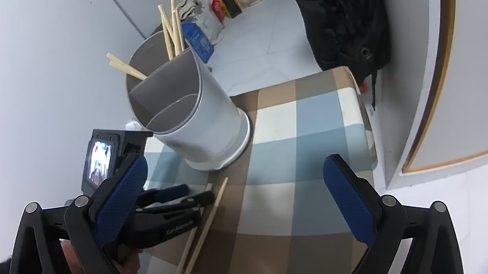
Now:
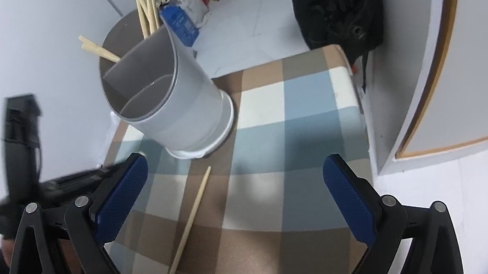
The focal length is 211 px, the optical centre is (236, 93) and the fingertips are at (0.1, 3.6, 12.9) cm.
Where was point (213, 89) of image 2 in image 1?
[231, 107]
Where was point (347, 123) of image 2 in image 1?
[352, 139]
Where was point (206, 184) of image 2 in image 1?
[222, 193]
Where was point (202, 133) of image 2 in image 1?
[221, 147]
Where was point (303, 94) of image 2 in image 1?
[314, 113]
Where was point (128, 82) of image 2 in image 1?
[154, 98]
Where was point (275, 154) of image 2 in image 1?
[287, 167]
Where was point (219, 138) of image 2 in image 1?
[236, 152]
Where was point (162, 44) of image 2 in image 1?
[187, 65]
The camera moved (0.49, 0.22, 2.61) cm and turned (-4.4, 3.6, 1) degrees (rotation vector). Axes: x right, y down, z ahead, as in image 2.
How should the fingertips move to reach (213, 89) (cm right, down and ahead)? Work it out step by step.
Same point in image 1: (231, 107)
Lens distortion: small
With the camera's turn undone = (231, 107) rotated by (4.4, -3.6, -1) degrees = (218, 91)
Disparity in x = 218 − 213 = 5 px, too small to triangulate
Depth ≈ 25.3 cm
Right of the camera = (x − centre x) × depth / focal length = (213 − 236) × 25.3 / 211 = -2.8 cm
Down from the camera = (y − centre y) × depth / focal length = (89 − 93) × 25.3 / 211 = -0.5 cm
From the fingertips = (right, down, depth) − fingertips = (-2.8, -0.5, 25.3) − (0.1, 3.6, 12.9) = (-2.9, -4.1, 12.4) cm
If I closed now, would that point be between the fingertips? no
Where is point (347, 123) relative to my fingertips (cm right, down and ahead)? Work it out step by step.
Same point in image 1: (352, 139)
Lens distortion: too large to triangulate
Depth ≈ 19.7 cm
Right of the camera ≈ 11.5 cm
Down from the camera ≈ 3.1 cm
From the fingertips = (right, down, depth) − fingertips = (11.5, 3.1, 19.7) − (0.1, 3.6, 12.9) = (11.4, -0.5, 6.8) cm
If I closed now, would that point be between the fingertips? no
